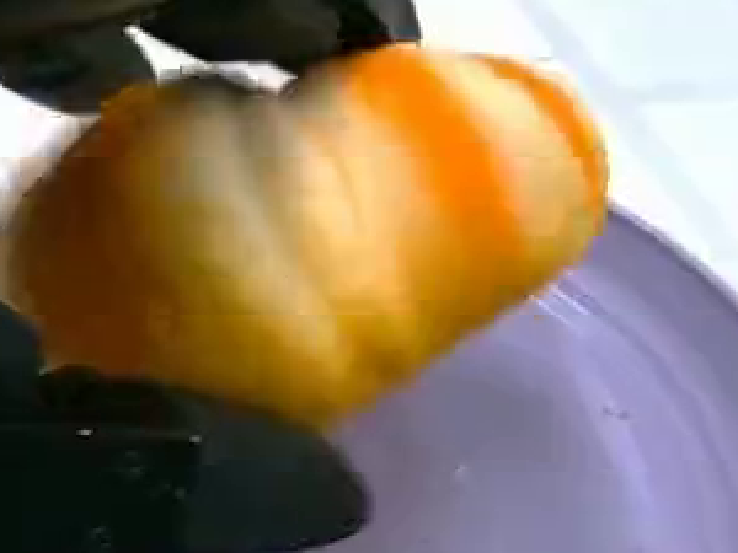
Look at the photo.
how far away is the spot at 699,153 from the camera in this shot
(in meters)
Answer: 0.322 meters
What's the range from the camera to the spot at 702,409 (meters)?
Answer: 0.222 meters
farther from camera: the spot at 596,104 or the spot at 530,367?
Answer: the spot at 596,104
